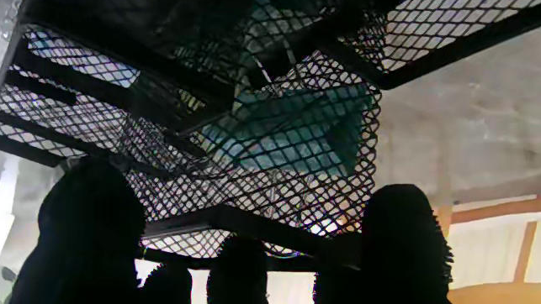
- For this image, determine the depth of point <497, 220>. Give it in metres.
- 0.343 m
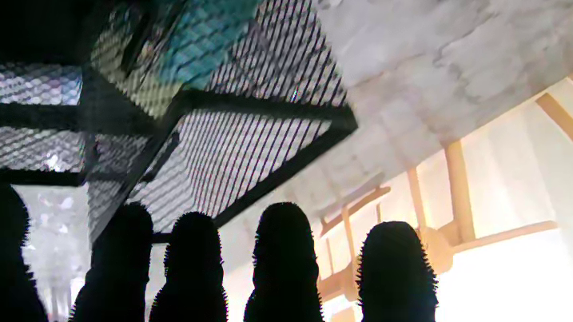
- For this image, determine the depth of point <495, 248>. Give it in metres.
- 0.431 m
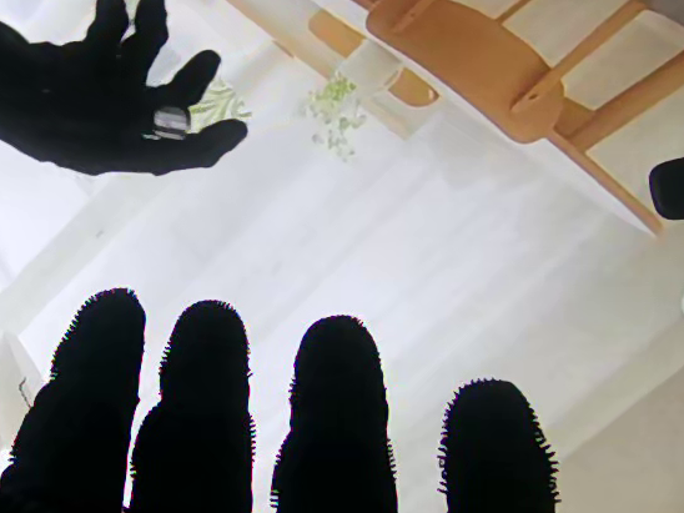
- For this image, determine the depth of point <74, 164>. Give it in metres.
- 0.349 m
